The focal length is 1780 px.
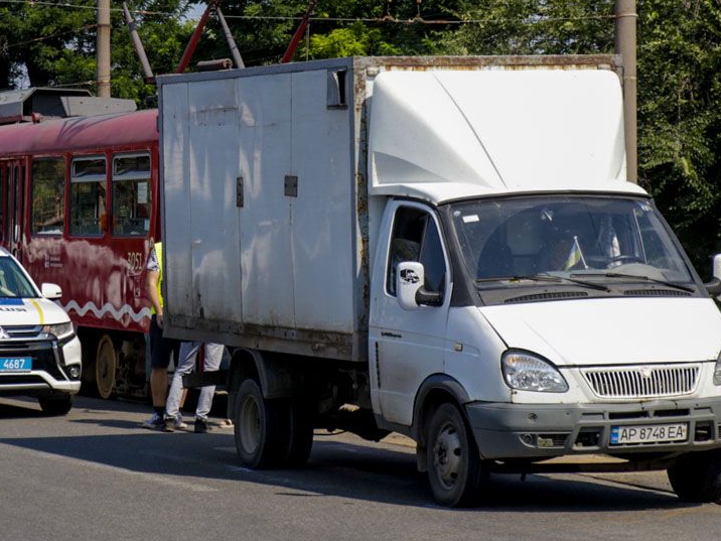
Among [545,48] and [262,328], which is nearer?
[262,328]

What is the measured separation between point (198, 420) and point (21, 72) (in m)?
43.0

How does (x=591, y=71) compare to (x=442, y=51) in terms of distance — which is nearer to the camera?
(x=591, y=71)

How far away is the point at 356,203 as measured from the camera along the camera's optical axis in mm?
11522

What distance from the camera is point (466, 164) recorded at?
11.3 meters

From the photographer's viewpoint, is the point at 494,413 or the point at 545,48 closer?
the point at 494,413

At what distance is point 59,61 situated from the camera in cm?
5437

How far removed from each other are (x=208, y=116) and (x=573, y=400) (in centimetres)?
462

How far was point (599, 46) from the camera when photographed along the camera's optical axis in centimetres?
3140

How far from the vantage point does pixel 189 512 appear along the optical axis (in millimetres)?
10676

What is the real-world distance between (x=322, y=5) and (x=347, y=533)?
37.7 metres

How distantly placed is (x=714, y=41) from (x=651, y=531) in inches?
800

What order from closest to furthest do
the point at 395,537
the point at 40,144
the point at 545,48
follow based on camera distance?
the point at 395,537, the point at 40,144, the point at 545,48

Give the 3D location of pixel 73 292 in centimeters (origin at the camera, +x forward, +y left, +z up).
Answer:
(2178, 353, -27)

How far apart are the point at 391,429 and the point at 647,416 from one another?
2.03 m

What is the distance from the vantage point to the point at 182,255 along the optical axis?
14.1 metres

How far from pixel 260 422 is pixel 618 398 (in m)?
3.55

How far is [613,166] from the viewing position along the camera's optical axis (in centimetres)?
1175

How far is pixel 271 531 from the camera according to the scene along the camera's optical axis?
989cm

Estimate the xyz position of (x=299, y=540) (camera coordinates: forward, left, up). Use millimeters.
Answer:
(9558, 328, -1450)

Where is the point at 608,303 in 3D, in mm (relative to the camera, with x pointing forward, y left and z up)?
(10499, -1461, -195)

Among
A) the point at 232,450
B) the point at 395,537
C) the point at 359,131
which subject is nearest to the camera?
the point at 395,537

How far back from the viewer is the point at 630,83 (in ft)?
58.6
